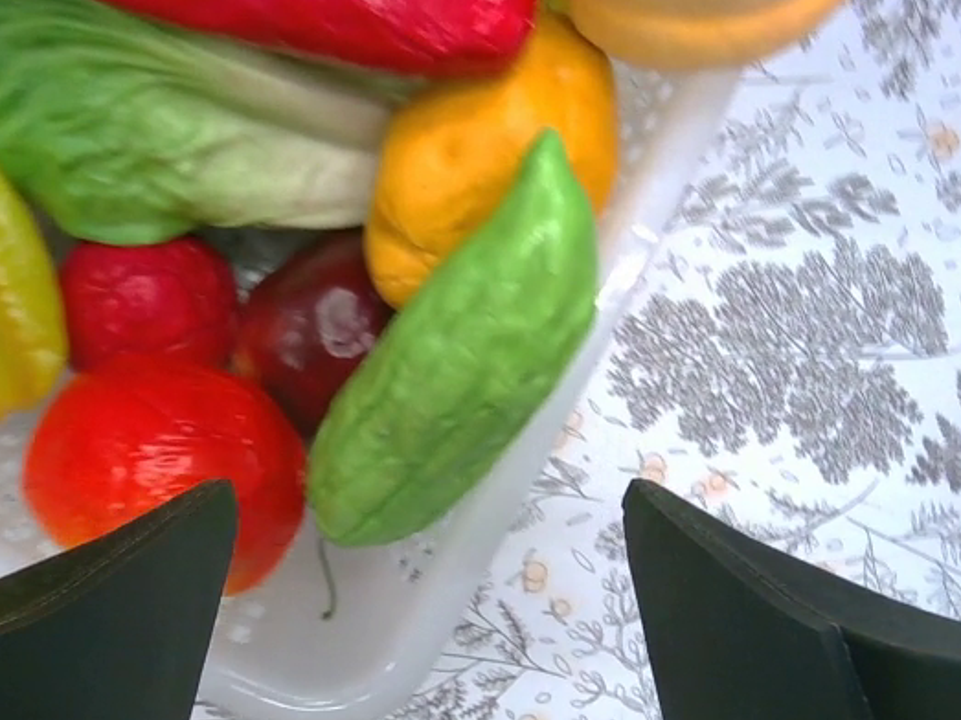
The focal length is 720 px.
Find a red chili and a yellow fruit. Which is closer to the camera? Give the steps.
Red chili: at (427, 17), depth ≈ 16.6 cm
Yellow fruit: at (456, 142), depth ≈ 18.7 cm
Depths: 16.6 < 18.7
Closer to the camera: red chili
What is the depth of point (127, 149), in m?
0.215
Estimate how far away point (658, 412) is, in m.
0.316
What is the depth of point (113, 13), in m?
0.196
